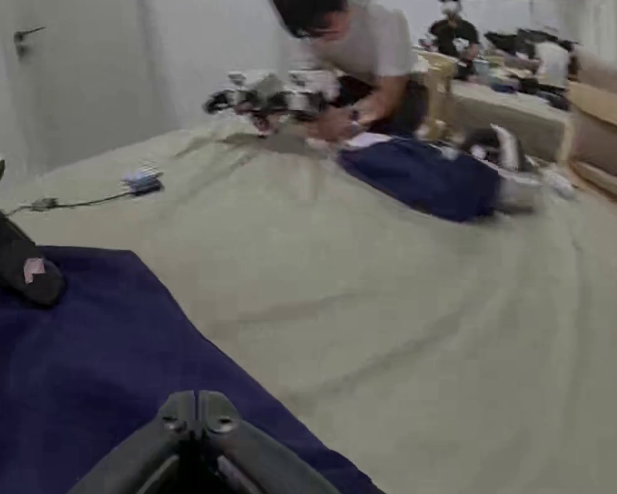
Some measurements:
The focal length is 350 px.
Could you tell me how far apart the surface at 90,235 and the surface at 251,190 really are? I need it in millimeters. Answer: 298 mm
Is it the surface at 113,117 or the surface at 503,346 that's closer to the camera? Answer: the surface at 503,346
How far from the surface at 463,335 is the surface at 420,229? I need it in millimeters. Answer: 214 mm
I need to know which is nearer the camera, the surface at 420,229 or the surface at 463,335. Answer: the surface at 463,335
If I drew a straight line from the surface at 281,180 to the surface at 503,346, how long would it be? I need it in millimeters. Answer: 491 mm
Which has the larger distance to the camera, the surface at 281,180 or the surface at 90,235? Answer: the surface at 281,180
